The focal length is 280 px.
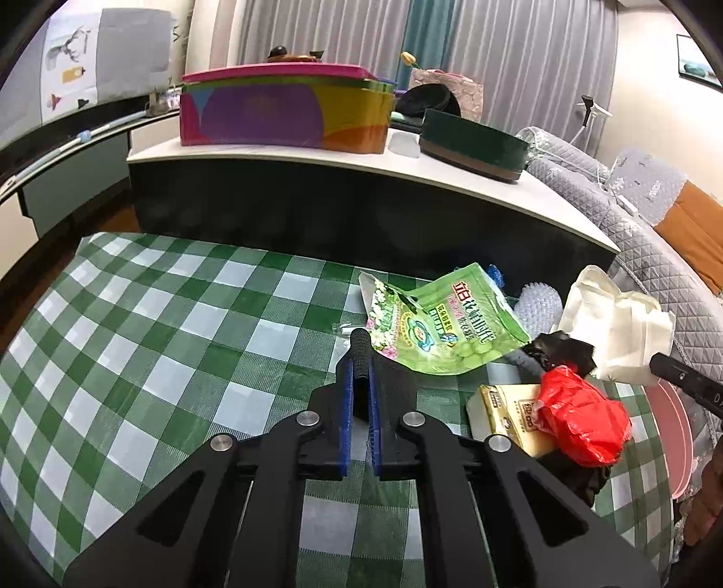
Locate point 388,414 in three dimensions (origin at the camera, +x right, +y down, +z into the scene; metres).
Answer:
(0.008, 0.035, 0.075)

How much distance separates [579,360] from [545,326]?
5.3cm

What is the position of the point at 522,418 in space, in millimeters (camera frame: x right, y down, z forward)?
(97, 74, 136)

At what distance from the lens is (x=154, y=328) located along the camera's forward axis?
0.17m

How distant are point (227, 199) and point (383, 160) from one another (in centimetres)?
15.3

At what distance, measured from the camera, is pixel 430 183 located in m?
0.21

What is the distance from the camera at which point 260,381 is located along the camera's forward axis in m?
0.16

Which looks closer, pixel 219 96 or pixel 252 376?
pixel 252 376

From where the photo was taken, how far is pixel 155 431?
0.12m

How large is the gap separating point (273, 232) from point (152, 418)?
0.642 feet

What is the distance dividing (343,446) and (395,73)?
2.13 meters

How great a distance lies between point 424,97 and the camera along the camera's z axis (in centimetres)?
51.3

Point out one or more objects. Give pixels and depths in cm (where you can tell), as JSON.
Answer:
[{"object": "green tin", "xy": [475, 144], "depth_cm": 25.2}, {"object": "colourful box", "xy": [284, 113], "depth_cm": 21.3}, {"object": "green checked tablecloth", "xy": [158, 343], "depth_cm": 16.5}, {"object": "black elastic band", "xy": [360, 346]}, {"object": "yellow packet", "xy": [510, 412], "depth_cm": 13.9}, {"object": "white-topped counter", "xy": [316, 158], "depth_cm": 21.0}]

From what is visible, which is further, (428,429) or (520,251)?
(520,251)

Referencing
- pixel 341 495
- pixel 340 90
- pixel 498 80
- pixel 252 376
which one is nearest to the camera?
pixel 341 495

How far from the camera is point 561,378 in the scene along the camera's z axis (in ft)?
0.45

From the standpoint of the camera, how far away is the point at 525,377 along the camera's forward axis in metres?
0.19

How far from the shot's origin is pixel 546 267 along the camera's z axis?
0.24m
